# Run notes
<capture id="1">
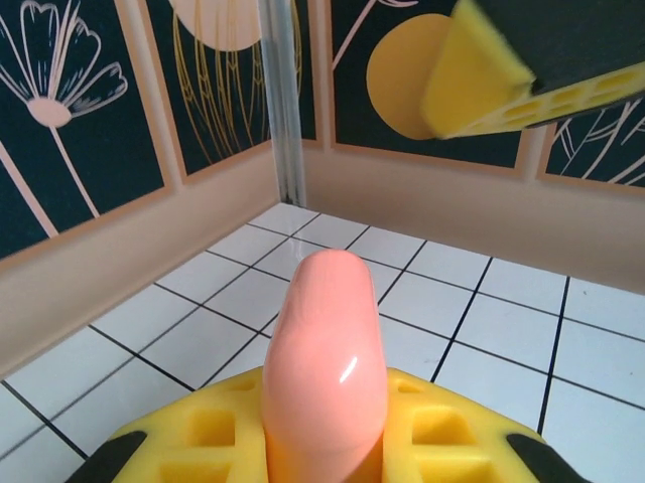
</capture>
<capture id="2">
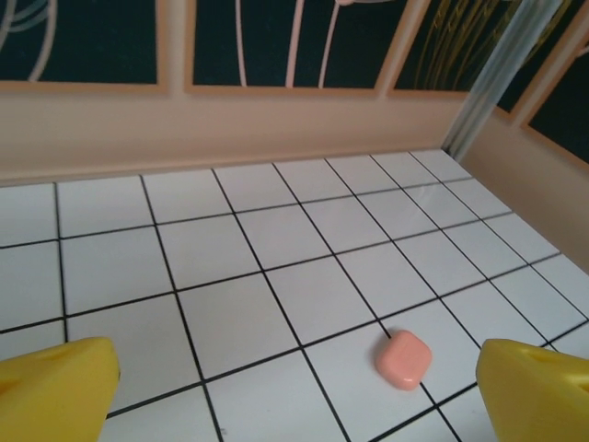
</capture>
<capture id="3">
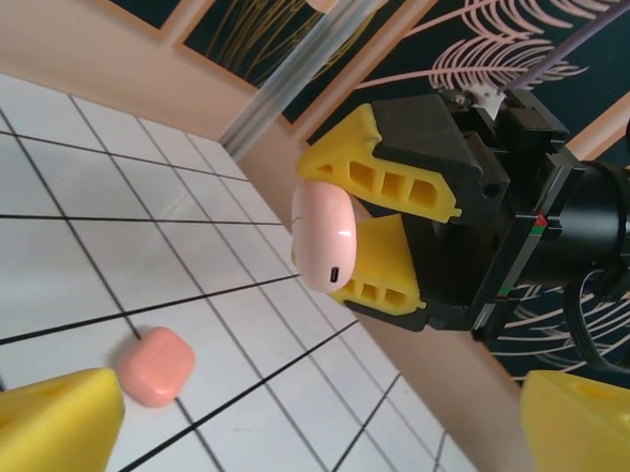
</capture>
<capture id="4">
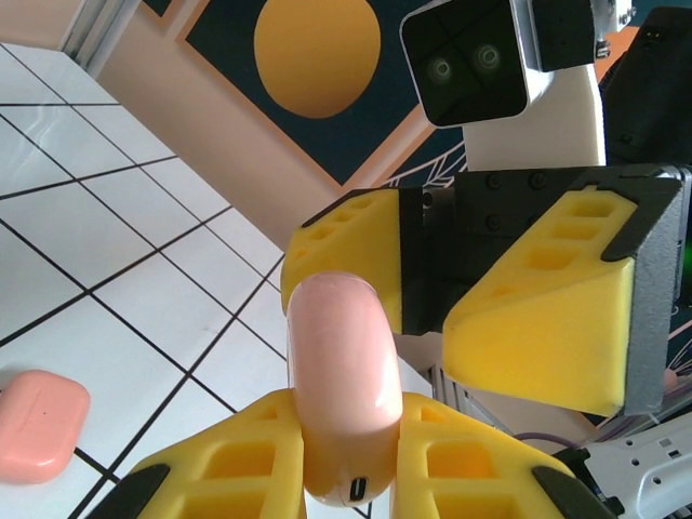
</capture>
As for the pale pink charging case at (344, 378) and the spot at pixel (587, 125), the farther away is the spot at pixel (587, 125).
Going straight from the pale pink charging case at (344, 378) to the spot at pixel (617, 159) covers 179 mm.
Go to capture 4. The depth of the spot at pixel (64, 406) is 238 mm.
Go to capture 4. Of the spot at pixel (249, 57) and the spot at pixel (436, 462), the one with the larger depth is the spot at pixel (249, 57).
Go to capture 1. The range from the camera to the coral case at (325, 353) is 62 mm.
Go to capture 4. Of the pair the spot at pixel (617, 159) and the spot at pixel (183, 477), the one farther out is the spot at pixel (617, 159).
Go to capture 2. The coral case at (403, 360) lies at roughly 355 mm from the camera.
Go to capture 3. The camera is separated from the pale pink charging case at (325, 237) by 159 mm.
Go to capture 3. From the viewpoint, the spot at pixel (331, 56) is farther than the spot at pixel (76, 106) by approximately 268 mm.
